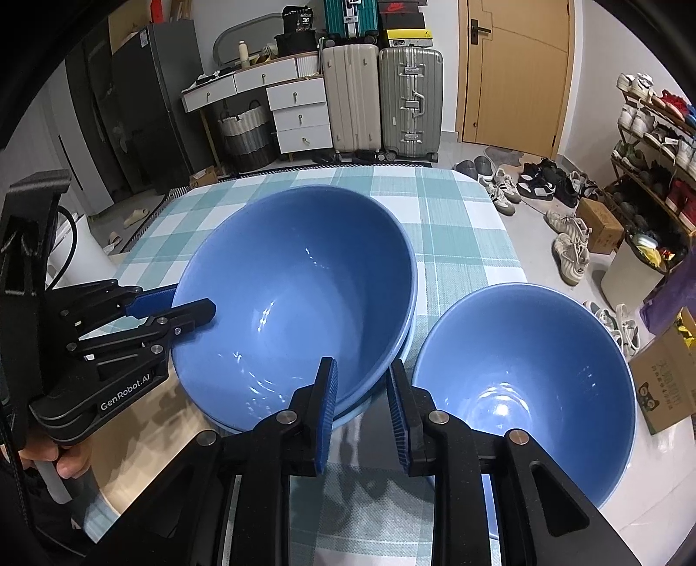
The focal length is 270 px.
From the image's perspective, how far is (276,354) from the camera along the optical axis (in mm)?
214

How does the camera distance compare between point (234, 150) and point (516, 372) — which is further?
point (234, 150)

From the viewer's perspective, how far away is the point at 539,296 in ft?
0.593

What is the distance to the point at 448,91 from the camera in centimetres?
155.8

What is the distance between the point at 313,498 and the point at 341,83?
1809 mm

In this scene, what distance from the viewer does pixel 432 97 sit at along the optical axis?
1226 mm

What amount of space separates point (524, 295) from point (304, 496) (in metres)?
0.246

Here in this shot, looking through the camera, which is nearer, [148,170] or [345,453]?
[345,453]

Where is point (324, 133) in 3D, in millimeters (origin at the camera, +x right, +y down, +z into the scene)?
(-241, -1114, 1521)

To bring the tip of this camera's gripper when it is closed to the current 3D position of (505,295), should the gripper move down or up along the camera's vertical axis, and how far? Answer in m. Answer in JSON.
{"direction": "up", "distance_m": 0.039}

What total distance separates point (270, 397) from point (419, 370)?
0.112m

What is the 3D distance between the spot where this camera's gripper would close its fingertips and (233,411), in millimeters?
93

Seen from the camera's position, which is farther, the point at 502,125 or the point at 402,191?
the point at 502,125

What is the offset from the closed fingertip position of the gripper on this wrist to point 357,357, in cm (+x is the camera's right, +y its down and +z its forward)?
(-0.3, 0.5, 6.1)

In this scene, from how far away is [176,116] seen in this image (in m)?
1.279

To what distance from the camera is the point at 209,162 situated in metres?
1.773

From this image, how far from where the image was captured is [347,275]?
8.54 inches

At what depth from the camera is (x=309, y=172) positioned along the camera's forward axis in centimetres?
51.0

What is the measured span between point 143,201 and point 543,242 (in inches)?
122.43

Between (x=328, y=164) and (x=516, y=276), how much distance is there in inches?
65.00

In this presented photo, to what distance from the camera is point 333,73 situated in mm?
1163

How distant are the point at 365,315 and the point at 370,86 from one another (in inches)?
65.07

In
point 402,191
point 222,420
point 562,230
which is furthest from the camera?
point 562,230

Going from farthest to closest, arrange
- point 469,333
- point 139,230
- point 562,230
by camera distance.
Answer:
point 139,230 → point 562,230 → point 469,333

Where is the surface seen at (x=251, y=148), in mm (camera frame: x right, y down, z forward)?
(-803, -1109, 1611)

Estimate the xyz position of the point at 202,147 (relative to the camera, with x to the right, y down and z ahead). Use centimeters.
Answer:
(-130.8, -125.3, 163.7)

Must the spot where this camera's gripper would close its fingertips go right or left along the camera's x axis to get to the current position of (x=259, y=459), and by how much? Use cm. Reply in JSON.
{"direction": "left", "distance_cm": 2.8}
